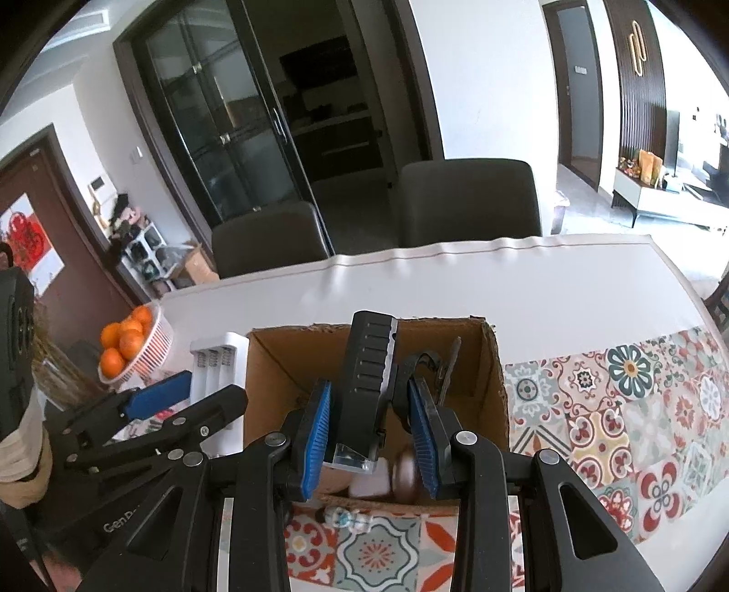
The straight-line distance between point (275, 93) and the white block seen at (372, 478) is 1545 millimeters.
Of the white block seen at (372, 478) and point (225, 162), nearest the camera position is the white block seen at (372, 478).
The range offset of point (142, 243) beyond point (275, 93) is 355 millimeters.
Measured point to point, point (145, 317) and point (142, 243) are 1319 millimeters apart.
In the depth comparison of point (534, 407) and point (426, 244), the closer one is point (534, 407).
The depth at point (285, 102) is 2597 millimeters.
Point (145, 317) has a depth from the camera of 560 millimeters.
